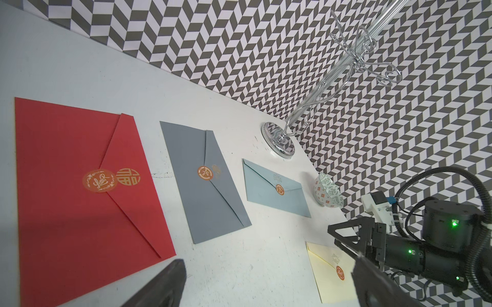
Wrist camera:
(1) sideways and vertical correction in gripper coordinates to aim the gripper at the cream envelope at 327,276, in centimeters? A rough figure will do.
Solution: 15 centimeters right / 29 centimeters down
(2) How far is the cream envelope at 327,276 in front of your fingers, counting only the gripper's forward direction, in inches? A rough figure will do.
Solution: around 7 inches
